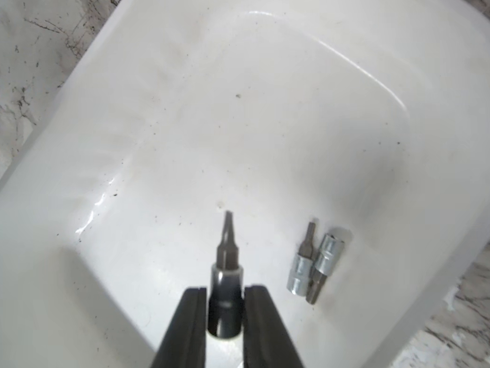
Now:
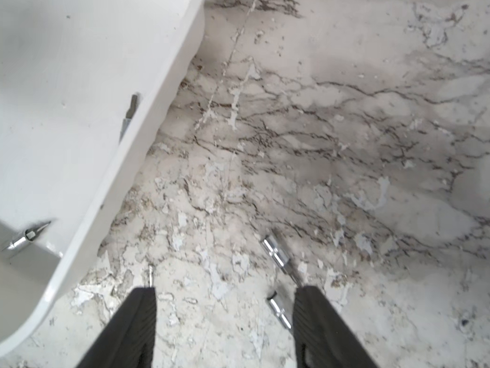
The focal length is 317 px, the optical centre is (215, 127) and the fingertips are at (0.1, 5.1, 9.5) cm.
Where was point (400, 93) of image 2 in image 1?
out of view
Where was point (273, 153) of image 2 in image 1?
out of view
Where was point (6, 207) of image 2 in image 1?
[141, 309]
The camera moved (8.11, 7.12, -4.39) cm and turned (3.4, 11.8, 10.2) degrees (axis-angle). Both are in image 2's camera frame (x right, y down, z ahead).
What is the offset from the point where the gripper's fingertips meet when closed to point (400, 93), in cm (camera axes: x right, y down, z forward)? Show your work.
In image 1: out of view, so can't triangulate
Depth by eye ≈ 20.6 cm
Right of the camera ≈ 12.0 cm
Down from the camera ≈ -2.0 cm
From the fingertips = (right, down, depth) - fingertips = (12.0, -2.0, 20.6) - (0.1, 5.1, 9.5) = (11.9, -7.1, 11.1) cm
Is that point where the fingertips would close? no
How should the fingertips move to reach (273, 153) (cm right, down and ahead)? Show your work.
In image 1: out of view, so can't triangulate
Depth by eye ≈ 20.7 cm
Right of the camera = (x - centre x) * depth / focal length = (273 - 215) * 20.7 / 317 = 3.8 cm
Down from the camera = (y - centre y) * depth / focal length = (153 - 127) * 20.7 / 317 = 1.7 cm
From the fingertips = (right, down, depth) - fingertips = (3.8, 1.7, 20.7) - (0.1, 5.1, 9.5) = (3.7, -3.4, 11.2) cm
Is that point where the fingertips would close? no
